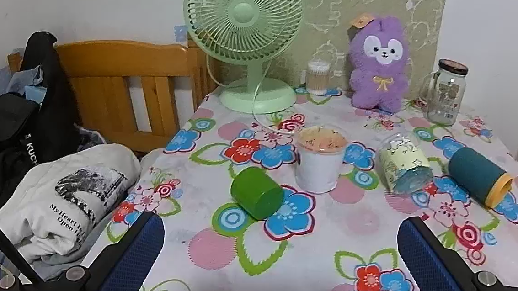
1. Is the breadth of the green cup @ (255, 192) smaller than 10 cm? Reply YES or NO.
YES
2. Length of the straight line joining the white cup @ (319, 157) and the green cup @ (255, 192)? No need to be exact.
9 cm
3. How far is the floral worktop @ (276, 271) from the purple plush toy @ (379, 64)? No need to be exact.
48 cm
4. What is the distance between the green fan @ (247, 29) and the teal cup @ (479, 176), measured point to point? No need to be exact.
45 cm
